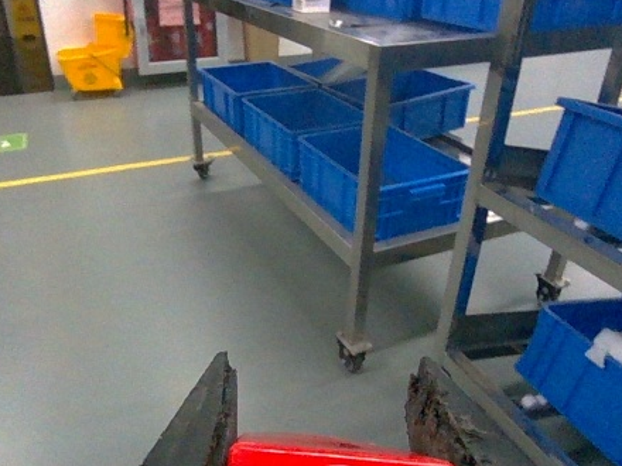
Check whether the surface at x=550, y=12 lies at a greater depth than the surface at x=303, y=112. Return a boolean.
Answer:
false
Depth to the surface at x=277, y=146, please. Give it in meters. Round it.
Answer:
1.9 metres
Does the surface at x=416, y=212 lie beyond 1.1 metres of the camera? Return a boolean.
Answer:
true
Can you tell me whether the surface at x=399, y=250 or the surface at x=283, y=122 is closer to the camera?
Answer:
the surface at x=399, y=250
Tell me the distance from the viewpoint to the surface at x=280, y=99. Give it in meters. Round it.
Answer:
2.1 metres
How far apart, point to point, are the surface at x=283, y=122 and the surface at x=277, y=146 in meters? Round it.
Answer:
0.4 metres
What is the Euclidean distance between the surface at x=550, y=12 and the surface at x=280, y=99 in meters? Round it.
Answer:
1.1 metres
